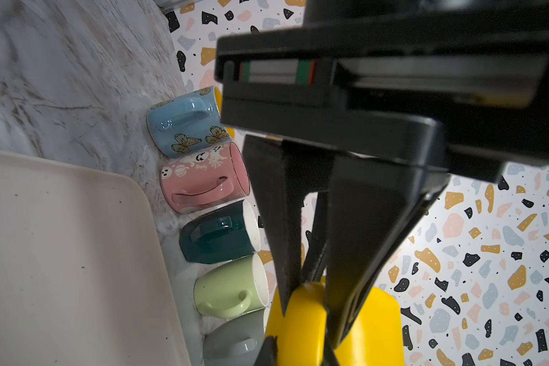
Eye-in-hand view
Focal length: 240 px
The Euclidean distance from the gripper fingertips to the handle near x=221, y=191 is 263 millimeters.
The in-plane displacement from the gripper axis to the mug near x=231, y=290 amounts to 93 millimeters left and 174 millimeters down.
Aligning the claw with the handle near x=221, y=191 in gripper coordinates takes 97 millimeters left and 38 millimeters down.
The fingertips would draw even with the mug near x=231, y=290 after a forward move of 209 millimeters.
